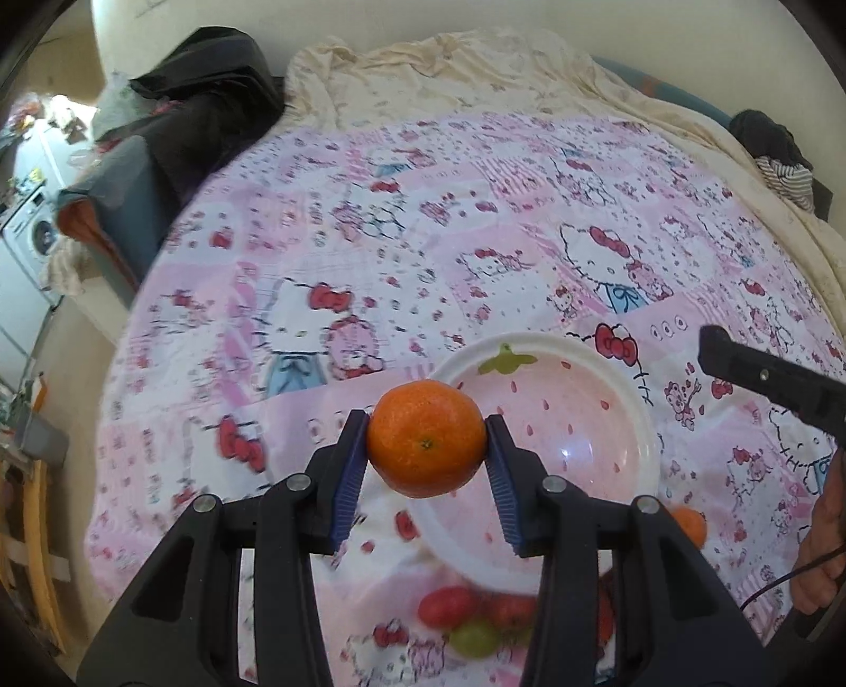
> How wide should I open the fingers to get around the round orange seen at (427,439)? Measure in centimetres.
3.9
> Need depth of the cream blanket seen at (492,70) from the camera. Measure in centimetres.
86.1
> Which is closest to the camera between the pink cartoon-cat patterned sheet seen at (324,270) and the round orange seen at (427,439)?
round orange
